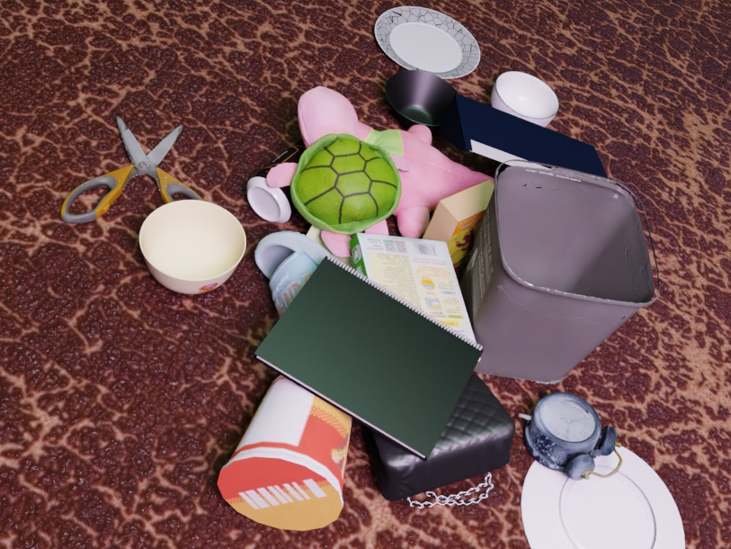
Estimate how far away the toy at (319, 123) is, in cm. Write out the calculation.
Endpoints: (318, 86), (344, 257)
True size ≈ 22.0 cm
Size in the image = √((344 − 318)² + (257 − 86)²) = 173 px
Focal length ≈ 830 px
Distance = focal length × true size ÷ size in the image = 830 × 22.0 ÷ 173 = 105.5 cm
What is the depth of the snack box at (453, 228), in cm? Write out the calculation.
Endpoints: (490, 179), (453, 265)
True size ≈ 12.5 cm
Size in the image = √((490 − 453)² + (265 − 179)²) = 94 px
Distance = focal length × true size ÷ size in the image = 830 × 12.5 ÷ 94 = 110.4 cm
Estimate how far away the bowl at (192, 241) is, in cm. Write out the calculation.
Endpoints: (139, 246), (246, 246)
True size ≈ 12.8 cm
Size in the image = 246 − 139 = 107 px
Distance = focal length × true size ÷ size in the image = 830 × 12.8 ÷ 107 = 99.3 cm
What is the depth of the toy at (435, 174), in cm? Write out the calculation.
Endpoints: (417, 124), (417, 237)
True size ≈ 16.0 cm
Size in the image = 237 − 124 = 113 px
Distance = focal length × true size ÷ size in the image = 830 × 16.0 ÷ 113 = 117.5 cm
